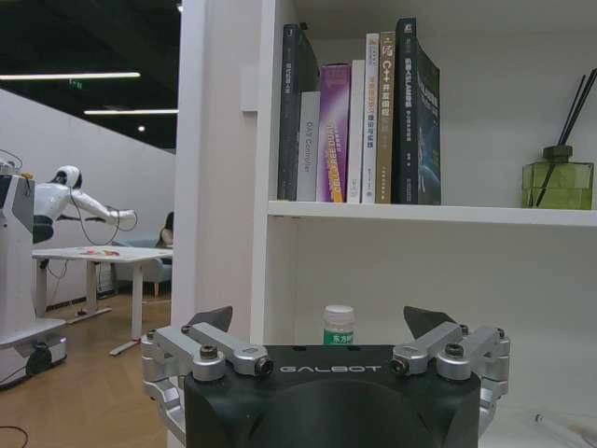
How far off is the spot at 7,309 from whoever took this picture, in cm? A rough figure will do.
About 221 centimeters.
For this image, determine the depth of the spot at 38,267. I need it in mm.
About 3267 millimeters.
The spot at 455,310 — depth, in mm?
About 666 millimeters.
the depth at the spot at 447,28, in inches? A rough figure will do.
About 25 inches.
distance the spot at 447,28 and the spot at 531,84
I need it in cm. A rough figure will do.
About 18 centimeters.
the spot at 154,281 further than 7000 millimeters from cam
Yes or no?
No.
